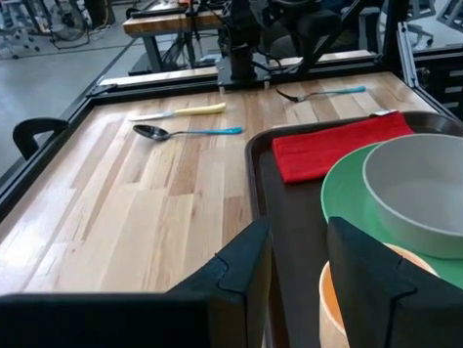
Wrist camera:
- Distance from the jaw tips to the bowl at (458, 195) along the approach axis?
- Approx. 0.264 metres.
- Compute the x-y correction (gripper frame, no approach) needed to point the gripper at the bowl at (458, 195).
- You'd move 0.218 metres to the right and 0.099 metres down.
